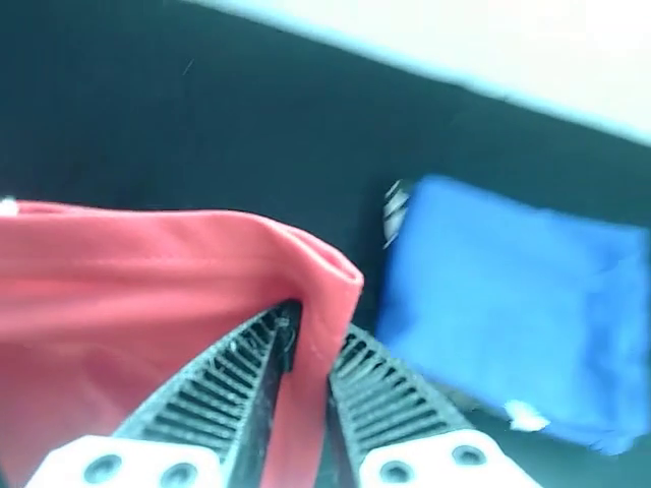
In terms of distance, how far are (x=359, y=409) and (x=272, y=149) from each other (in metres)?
0.290

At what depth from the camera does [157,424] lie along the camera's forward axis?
3.37 inches

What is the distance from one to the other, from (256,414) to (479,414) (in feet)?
0.814

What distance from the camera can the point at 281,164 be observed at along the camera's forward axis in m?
0.355

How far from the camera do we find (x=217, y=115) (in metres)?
0.360

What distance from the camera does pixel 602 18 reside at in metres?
0.394

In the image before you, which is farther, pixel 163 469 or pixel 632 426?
pixel 632 426

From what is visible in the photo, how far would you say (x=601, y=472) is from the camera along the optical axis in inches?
12.10

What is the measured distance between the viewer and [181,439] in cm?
8.3

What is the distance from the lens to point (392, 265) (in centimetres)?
29.9

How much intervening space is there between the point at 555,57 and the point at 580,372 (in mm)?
290

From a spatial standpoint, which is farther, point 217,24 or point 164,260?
point 217,24

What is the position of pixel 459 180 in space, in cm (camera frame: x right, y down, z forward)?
(10.0, -5.3, 38.3)

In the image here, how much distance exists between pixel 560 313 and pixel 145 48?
0.371 metres

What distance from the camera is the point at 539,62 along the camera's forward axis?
0.427 m

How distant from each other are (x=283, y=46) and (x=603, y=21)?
278 millimetres

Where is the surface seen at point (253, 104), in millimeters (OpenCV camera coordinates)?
(-69, -113, 371)

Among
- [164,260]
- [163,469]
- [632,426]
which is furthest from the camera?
[632,426]

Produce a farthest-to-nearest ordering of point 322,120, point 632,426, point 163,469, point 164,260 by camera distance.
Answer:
point 322,120 > point 632,426 > point 164,260 > point 163,469

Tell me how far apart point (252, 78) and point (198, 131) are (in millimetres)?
69

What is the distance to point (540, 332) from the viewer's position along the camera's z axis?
29.0 centimetres

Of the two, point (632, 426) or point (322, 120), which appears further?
point (322, 120)

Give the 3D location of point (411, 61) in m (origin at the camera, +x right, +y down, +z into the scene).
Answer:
(0.066, -0.170, 0.427)
